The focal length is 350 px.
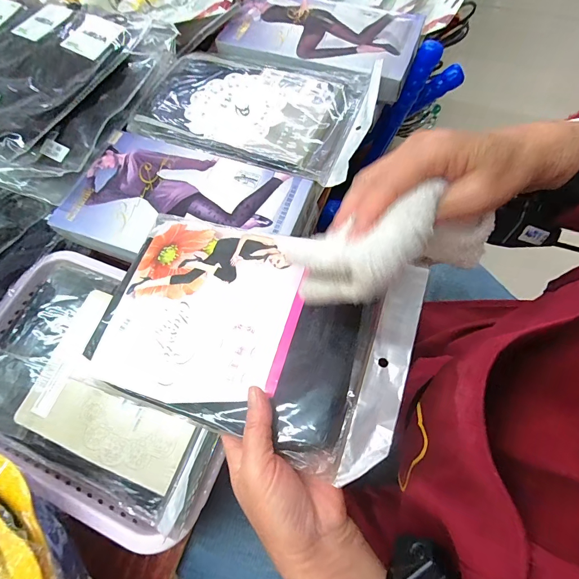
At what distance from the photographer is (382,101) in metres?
0.495

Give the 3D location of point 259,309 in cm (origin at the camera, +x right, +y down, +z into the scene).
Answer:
(-2.6, 1.7, 31.0)

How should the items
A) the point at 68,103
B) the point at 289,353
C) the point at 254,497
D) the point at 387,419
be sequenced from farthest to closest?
1. the point at 68,103
2. the point at 289,353
3. the point at 387,419
4. the point at 254,497

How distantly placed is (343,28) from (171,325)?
18.85 inches

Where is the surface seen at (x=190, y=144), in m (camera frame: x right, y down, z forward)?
(-0.124, -0.180, 0.440)

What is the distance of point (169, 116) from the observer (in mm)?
461

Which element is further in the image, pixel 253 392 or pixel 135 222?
pixel 135 222

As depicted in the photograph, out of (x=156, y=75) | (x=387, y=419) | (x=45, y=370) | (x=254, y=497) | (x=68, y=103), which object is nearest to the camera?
(x=254, y=497)

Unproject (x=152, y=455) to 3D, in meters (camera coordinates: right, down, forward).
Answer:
(-0.127, 0.154, 0.327)

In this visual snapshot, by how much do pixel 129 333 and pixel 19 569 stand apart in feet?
0.584

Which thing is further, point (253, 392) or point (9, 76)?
point (9, 76)

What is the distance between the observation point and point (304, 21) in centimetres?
52.3

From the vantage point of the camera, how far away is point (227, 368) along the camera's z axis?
0.956 ft

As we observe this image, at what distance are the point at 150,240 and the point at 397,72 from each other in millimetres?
383

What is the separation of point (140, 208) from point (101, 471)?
27.1cm

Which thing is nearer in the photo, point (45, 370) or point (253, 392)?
point (253, 392)

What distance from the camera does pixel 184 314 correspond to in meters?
0.326

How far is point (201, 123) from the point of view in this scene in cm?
45.3

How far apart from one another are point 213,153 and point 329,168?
142 mm

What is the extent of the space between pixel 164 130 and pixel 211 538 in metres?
0.481

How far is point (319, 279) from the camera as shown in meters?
0.231

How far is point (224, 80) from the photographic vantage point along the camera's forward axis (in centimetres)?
48.4

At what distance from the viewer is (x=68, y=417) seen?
34.2 cm
